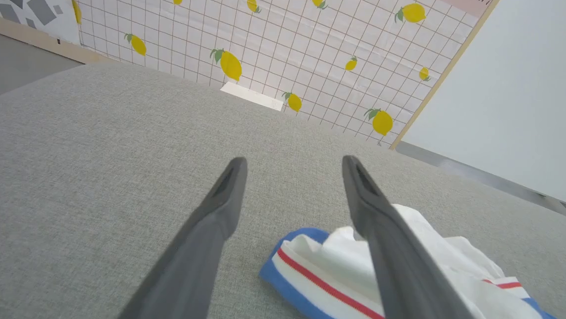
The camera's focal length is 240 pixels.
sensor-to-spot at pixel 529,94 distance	91.6 cm.
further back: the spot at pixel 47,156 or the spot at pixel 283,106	The spot at pixel 283,106.
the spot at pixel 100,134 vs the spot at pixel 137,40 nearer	The spot at pixel 100,134.
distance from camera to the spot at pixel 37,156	19.6 cm.
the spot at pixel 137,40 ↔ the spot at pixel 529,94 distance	153.5 cm.
